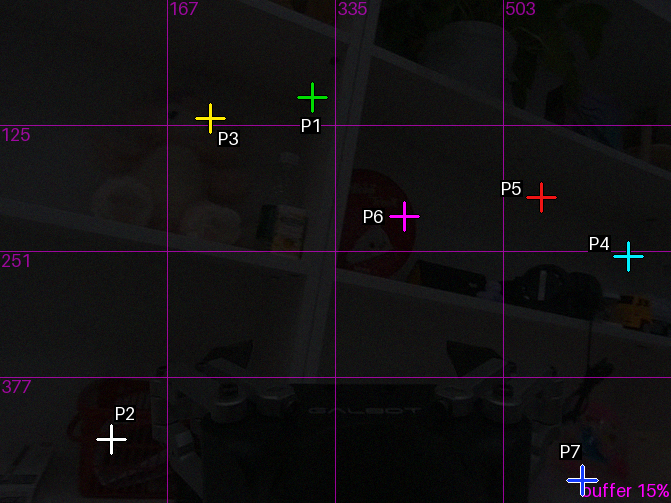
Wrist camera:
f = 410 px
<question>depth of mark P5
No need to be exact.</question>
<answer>104 cm.</answer>
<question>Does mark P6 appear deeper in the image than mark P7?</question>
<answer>No.</answer>
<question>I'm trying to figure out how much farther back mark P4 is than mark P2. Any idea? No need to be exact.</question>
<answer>62 cm.</answer>
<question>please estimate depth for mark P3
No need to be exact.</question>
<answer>67 cm.</answer>
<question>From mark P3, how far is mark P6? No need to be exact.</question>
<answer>40 cm.</answer>
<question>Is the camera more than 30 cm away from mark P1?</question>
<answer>Yes.</answer>
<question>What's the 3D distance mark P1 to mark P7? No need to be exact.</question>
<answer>103 cm.</answer>
